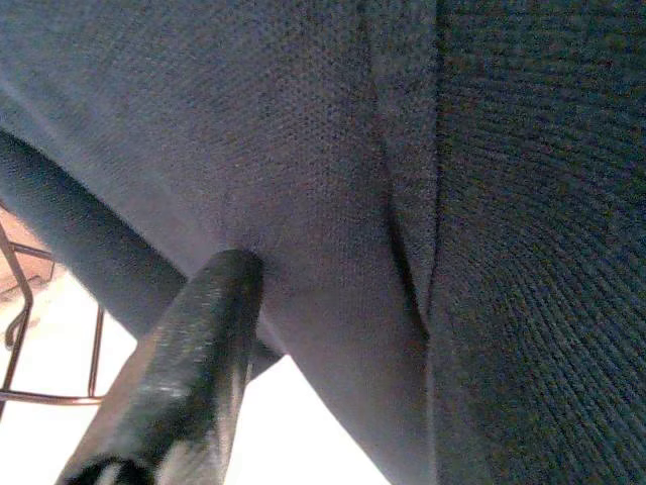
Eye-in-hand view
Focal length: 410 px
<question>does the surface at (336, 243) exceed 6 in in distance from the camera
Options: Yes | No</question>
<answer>No</answer>
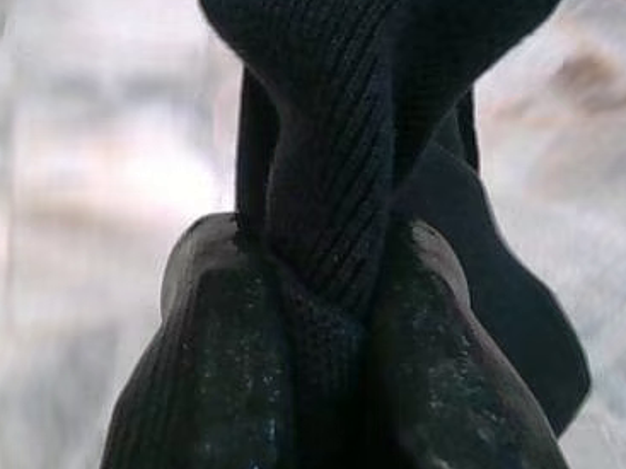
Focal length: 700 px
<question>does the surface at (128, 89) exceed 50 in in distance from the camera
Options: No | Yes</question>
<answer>No</answer>
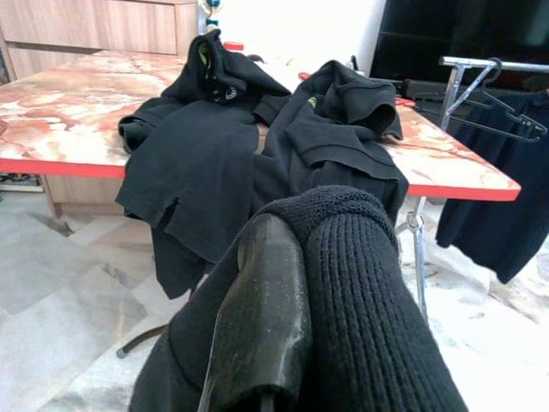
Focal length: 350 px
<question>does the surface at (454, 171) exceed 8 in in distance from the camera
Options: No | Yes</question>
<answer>Yes</answer>
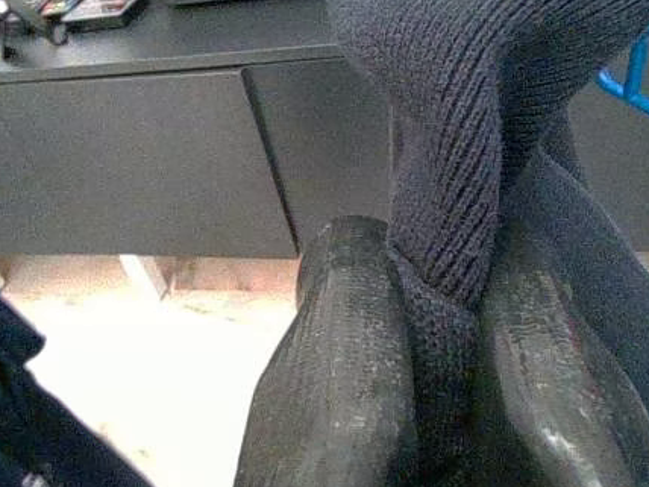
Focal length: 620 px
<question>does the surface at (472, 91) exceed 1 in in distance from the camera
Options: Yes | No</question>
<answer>Yes</answer>
